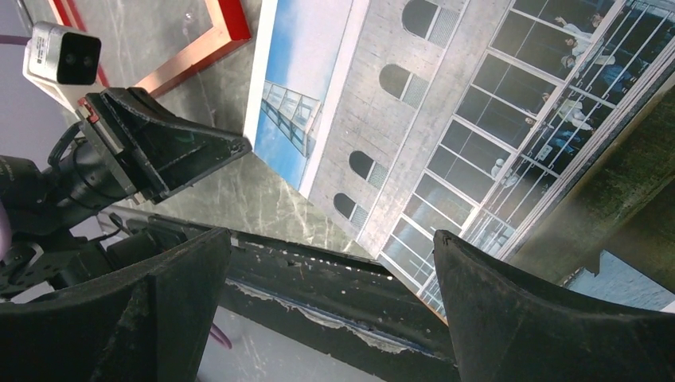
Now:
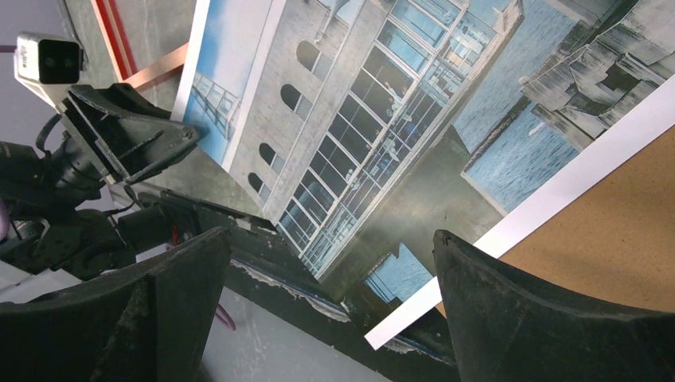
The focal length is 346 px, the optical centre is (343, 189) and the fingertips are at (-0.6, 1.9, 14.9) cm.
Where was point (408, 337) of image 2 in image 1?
[400, 336]
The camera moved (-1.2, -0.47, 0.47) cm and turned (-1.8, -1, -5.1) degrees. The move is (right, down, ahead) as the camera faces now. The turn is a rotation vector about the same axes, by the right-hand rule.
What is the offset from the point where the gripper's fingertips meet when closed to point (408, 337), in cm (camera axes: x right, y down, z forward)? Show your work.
In image 1: (400, 336)
Lens distortion: small
Without the rotation = (400, 336) rotated by (1.8, 1, 5.1) degrees = (393, 328)
Disparity in x = 393 - 408 = -15 px
Pixels from centre = 393 - 343 = 50 px
Depth = (focal length * move right - pixels from centre * move ahead) / disparity = (346 * (-1.2) - 50 * 0.47) / (-15) = (-415.2 - 23.5) / (-15) = -438.7 / (-15) = 29.2 cm
Right of the camera = (x - centre x) * depth / focal length = (408 - 343) * 29.2 / 346 = 5.5 cm
Down from the camera = (y - centre y) * depth / focal length = (337 - 189) * 29.2 / 346 = 12.5 cm
Offset = (right, down, depth) - fingertips = (5.5, 12.5, 29.2) - (-0.6, 1.9, 14.9) = (6.1, 10.6, 14.3) cm
Between the fingers? no
